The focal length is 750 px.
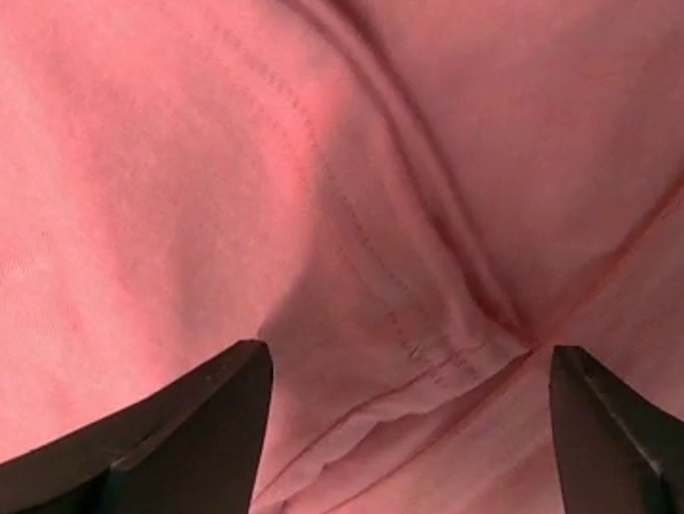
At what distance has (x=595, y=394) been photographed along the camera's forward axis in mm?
107

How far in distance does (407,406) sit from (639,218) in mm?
64

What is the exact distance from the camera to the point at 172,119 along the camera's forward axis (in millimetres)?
147

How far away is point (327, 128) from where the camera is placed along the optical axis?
0.143m

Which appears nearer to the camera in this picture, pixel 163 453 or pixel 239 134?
pixel 163 453

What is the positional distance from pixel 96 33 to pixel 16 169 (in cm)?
3.3

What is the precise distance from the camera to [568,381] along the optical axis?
12.2 centimetres

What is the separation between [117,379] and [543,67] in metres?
0.115

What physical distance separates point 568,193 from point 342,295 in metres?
0.050

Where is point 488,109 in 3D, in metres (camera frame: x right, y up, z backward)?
(0.027, 0.027, -0.137)

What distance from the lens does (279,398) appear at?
0.555 feet

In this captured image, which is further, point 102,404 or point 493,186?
point 102,404

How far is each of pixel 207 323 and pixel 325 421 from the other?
34 mm

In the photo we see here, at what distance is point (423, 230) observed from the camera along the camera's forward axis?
0.146 m

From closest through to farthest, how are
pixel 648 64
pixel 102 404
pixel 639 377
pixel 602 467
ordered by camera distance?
pixel 602 467 → pixel 648 64 → pixel 639 377 → pixel 102 404

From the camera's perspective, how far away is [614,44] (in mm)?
129

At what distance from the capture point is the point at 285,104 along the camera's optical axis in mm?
142

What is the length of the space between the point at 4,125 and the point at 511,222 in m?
0.099

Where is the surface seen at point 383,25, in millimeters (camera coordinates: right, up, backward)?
(7, 41, -133)

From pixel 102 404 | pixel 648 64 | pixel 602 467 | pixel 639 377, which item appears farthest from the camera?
pixel 102 404

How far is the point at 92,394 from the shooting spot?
0.178 metres

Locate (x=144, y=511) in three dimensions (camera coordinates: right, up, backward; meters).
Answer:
(-0.023, -0.030, -0.092)

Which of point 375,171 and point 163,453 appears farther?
point 375,171
